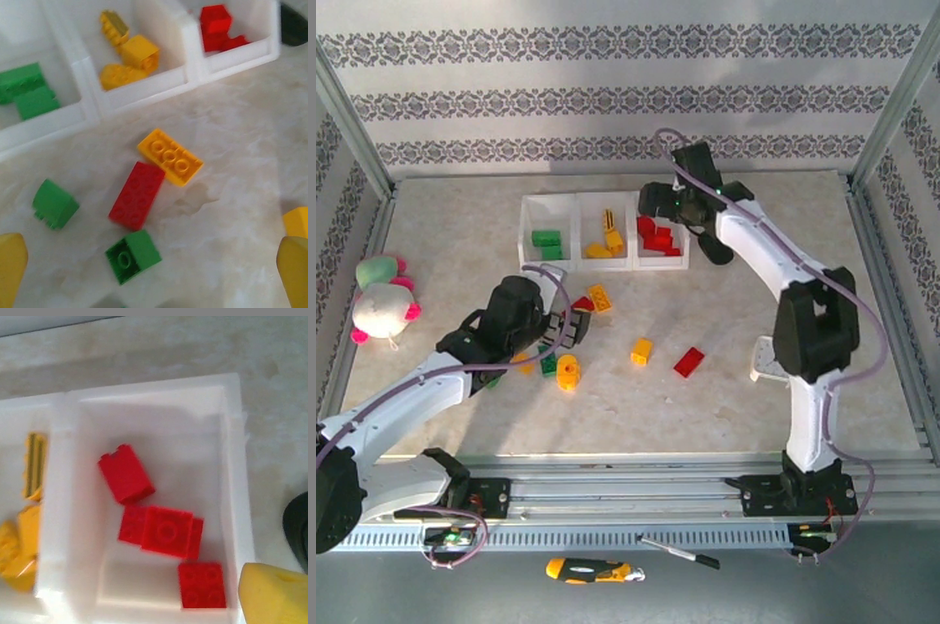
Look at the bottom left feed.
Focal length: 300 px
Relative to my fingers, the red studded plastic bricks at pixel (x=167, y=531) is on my right.
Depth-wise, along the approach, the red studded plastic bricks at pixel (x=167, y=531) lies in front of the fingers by 4 inches.
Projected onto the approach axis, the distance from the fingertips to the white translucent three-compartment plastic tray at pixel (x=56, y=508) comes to 4 inches.
